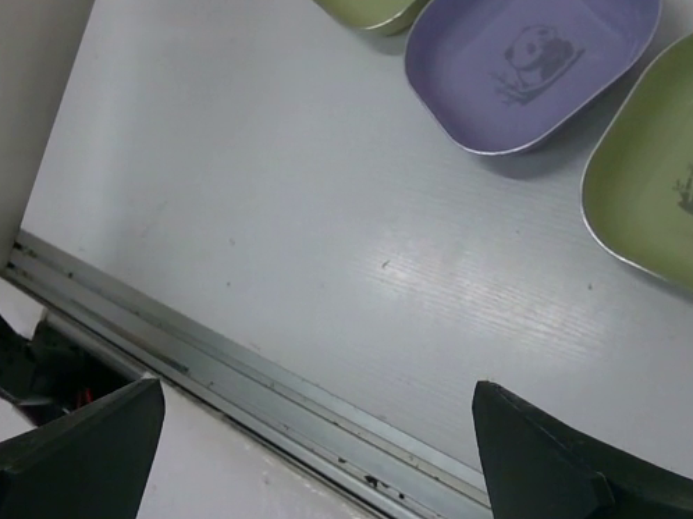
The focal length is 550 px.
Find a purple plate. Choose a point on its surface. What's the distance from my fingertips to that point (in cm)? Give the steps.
Where the fingertips would meet: pixel (315, 393), depth: about 14.9 cm
Purple plate: pixel (501, 66), depth: about 38.4 cm
Ahead = object depth - fingertip depth = 38.4 - 14.9 = 23.5 cm
Right of the fingertips: about 12.3 cm
Down from the fingertips: about -20.1 cm
Total distance = sqrt(ahead^2 + right^2 + down^2) = sqrt(23.5^2 + 12.3^2 + (-20.1)^2) = 33.3 cm
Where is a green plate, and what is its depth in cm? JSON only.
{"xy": [675, 188], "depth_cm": 31.5}
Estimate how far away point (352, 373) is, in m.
0.419
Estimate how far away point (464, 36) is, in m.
0.400
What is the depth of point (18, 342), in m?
0.517
